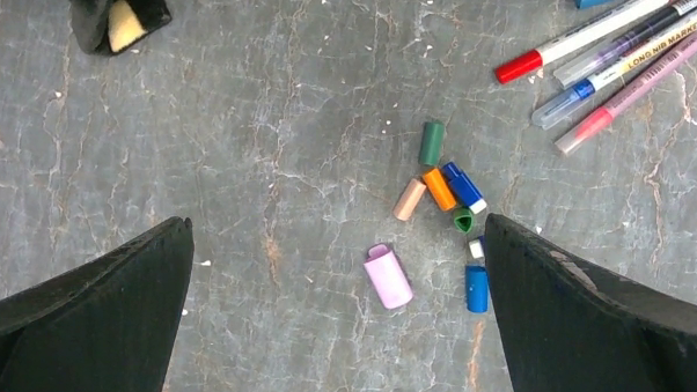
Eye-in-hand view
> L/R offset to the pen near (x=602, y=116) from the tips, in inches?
right: 7 in
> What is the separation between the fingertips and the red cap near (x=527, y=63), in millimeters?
approximately 243 mm
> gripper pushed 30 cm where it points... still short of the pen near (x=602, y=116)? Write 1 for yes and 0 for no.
0
